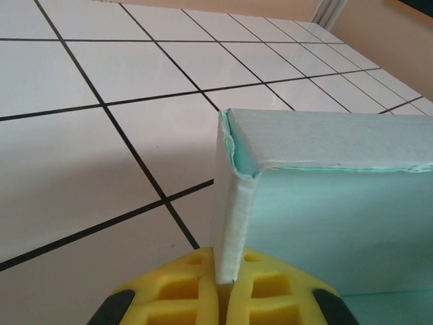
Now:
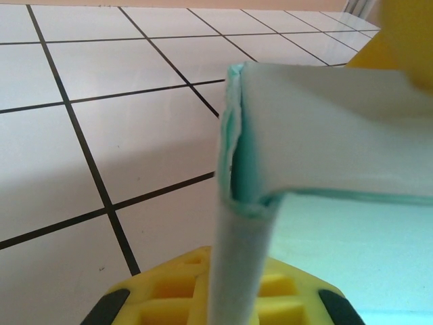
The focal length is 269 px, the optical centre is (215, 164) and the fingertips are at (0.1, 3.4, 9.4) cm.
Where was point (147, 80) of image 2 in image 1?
[165, 84]
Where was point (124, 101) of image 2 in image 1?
[151, 105]
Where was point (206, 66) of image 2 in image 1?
[210, 72]
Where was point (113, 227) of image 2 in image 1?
[172, 215]
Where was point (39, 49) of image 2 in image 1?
[60, 47]
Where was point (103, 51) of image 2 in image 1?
[119, 53]
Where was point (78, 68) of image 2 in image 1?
[102, 69]
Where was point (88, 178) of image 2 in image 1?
[142, 174]
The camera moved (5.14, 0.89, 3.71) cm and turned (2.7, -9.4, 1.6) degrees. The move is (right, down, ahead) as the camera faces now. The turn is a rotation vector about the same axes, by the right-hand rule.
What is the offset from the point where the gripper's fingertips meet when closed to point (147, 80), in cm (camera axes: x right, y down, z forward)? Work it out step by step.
Same point in image 1: (165, 84)
Lens distortion: small
With the camera's turn undone = (165, 84) rotated by (-2.7, 9.4, -1.6) degrees = (208, 100)
Shift in x = 208 - 147 = 61 px
Pixels from centre = 208 - 215 = -7 px
Depth = (focal length · move right - pixels from centre · move ahead) / shift = (269 · 5.14 - (-7) · 3.71) / 61 = (1382.66 - (-25.97)) / 61 = 1408.63 / 61 = 23.1 cm
Right of the camera = (x - centre x) · depth / focal length = (147 - 215) · 23.1 / 269 = -5.8 cm
Down from the camera = (y - centre y) · depth / focal length = (80 - 164) · 23.1 / 269 = -7.2 cm
Offset = (right, down, depth) - fingertips = (-5.8, -7.2, 23.1) - (0.1, 3.4, 9.4) = (-5.9, -10.6, 13.7) cm
Between the fingers? no
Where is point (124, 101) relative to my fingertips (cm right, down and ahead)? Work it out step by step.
Same point in image 1: (151, 105)
Lens distortion: small
With the camera's turn undone = (151, 105) rotated by (-2.7, 9.4, -1.6) degrees = (195, 121)
Shift in x = 195 - 124 = 71 px
Pixels from centre = 195 - 215 = -20 px
Depth = (focal length · move right - pixels from centre · move ahead) / shift = (269 · 5.14 - (-20) · 3.71) / 71 = (1382.66 - (-74.2)) / 71 = 1456.86 / 71 = 20.5 cm
Right of the camera = (x - centre x) · depth / focal length = (124 - 215) · 20.5 / 269 = -6.9 cm
Down from the camera = (y - centre y) · depth / focal length = (101 - 164) · 20.5 / 269 = -4.8 cm
Offset = (right, down, depth) - fingertips = (-6.9, -4.8, 20.5) - (0.1, 3.4, 9.4) = (-7.0, -8.2, 11.1) cm
Between the fingers? no
